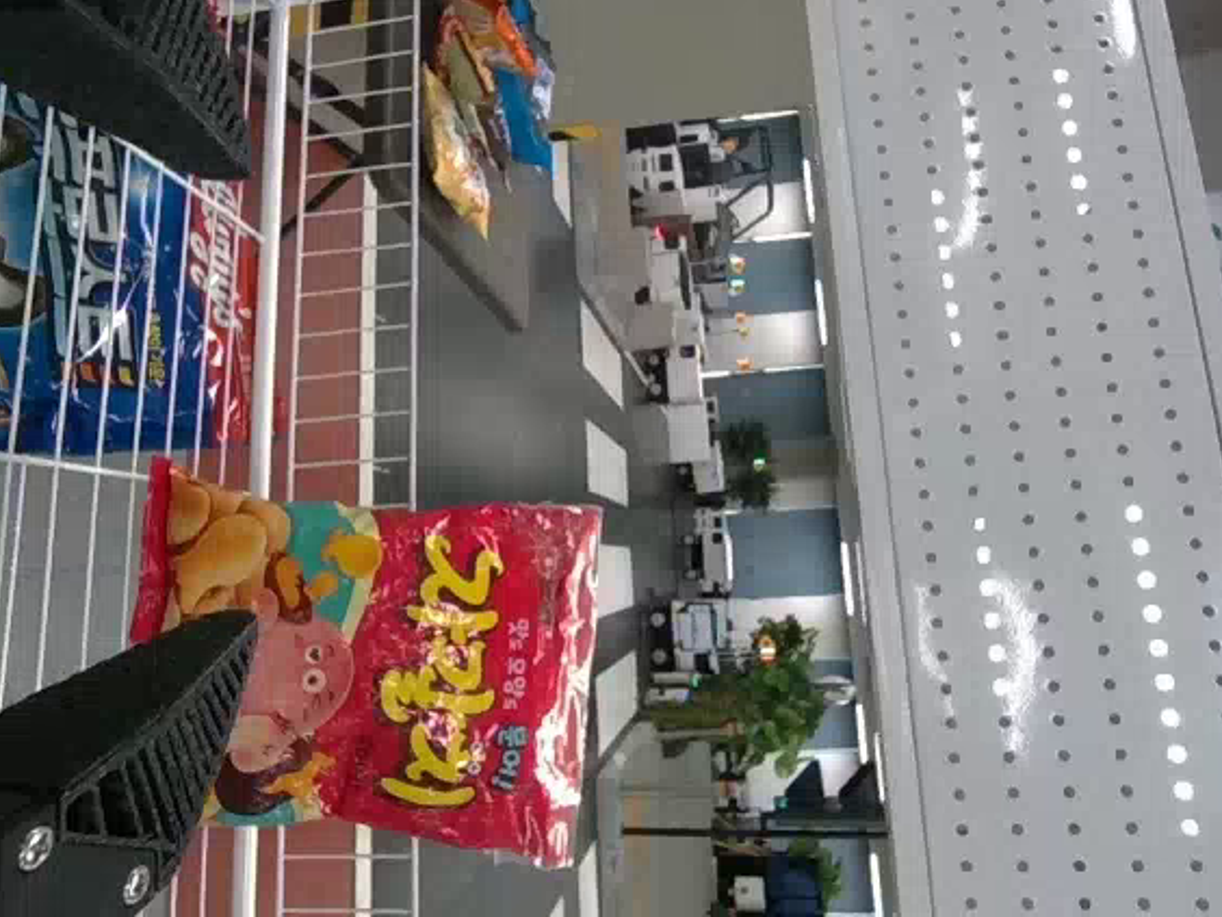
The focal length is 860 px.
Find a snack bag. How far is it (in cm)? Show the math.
Location: (419, 690)
Opposite edges: (344, 819), (378, 513)
Size in pixels = sqrt((378 - 344)^2 + (819 - 513)^2) = 308 px
Physical size: about 14.1 cm
Depth = focal length * physical size / size in pixels = 860 * 14.1 / 308 = 39.4 cm
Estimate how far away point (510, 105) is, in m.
1.63
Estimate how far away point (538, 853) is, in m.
0.41
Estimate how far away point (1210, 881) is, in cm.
37.4
